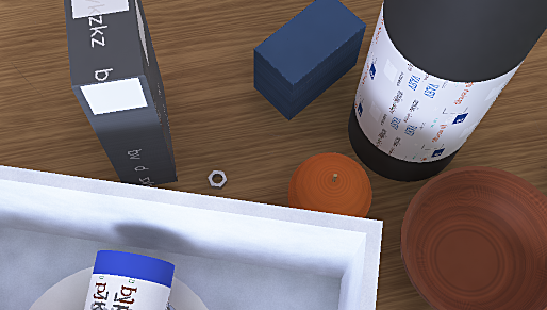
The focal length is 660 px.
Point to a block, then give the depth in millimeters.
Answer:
(308, 54), 490 millimeters

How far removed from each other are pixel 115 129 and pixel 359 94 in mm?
174

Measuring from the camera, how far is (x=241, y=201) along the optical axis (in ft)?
1.247

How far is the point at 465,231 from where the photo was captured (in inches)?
19.60

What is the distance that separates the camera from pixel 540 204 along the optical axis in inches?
18.44

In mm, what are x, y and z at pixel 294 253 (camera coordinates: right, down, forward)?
(13, 65, 436)

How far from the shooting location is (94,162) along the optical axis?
1.693 feet

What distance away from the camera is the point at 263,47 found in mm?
492

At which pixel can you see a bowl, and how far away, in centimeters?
(485, 248), 49.3 centimeters

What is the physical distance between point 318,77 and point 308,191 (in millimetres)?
99

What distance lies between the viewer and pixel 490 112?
54.2 centimetres

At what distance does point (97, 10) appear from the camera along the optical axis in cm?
37.7

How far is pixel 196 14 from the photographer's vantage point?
57.2cm

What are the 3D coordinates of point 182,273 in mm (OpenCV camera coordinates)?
(-67, 86, 480)
